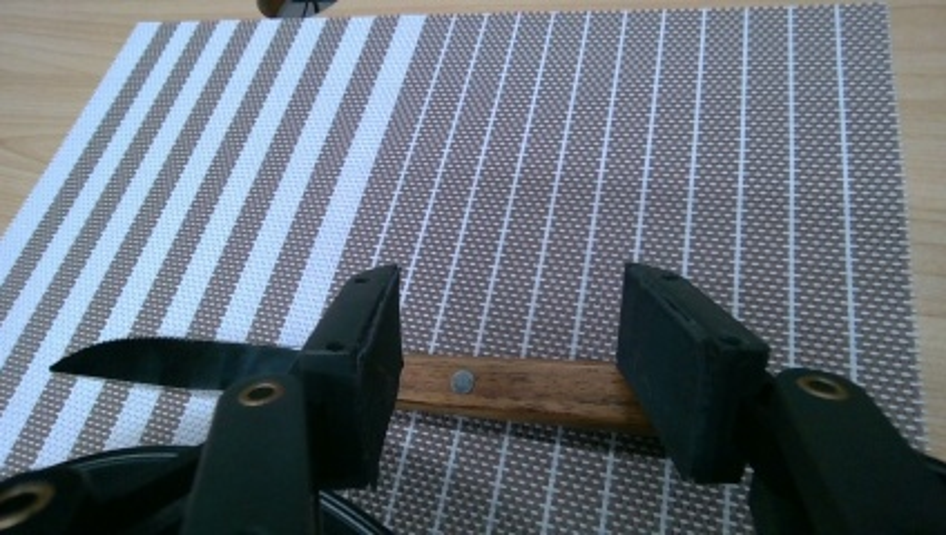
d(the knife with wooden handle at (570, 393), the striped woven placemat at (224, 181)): 5.7 in.
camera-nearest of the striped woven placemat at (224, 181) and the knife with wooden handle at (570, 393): The knife with wooden handle.
